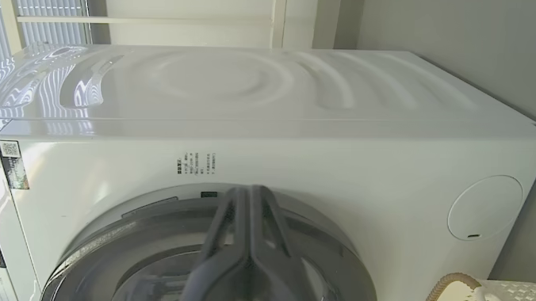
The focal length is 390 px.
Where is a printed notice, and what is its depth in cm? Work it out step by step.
Position in the image: (196, 164)
Opposite edges: (176, 163), (216, 163)
Apparent size = 216 - 176 = 40 px
Actual size ≈ 4.4 cm
Distance = focal length · actual size / apparent size = 390 · 4.4 / 40 = 42.9 cm
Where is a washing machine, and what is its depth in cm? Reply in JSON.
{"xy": [80, 158], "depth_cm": 41.6}
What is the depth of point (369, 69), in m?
0.60
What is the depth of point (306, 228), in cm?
42.4
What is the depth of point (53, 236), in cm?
46.6
